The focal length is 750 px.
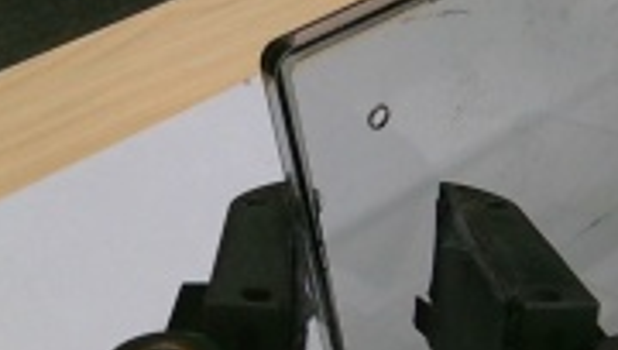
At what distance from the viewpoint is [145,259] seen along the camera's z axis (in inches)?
10.33

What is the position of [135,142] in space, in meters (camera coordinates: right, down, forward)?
(-0.069, -0.012, 0.300)

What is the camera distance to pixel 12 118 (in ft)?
1.12

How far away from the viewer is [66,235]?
27.0 cm

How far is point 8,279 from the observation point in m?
0.26

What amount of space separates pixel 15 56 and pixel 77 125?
1.11m

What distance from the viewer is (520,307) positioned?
0.252 ft

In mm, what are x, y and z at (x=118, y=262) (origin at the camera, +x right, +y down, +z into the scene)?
(-67, 31, 261)

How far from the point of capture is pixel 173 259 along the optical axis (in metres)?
0.26

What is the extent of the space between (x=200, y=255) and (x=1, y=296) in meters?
0.07

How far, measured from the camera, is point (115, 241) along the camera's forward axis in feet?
0.88

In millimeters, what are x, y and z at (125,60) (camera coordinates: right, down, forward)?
(-89, -55, 367)

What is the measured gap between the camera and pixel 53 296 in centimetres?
25.2

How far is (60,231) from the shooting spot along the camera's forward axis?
0.27m
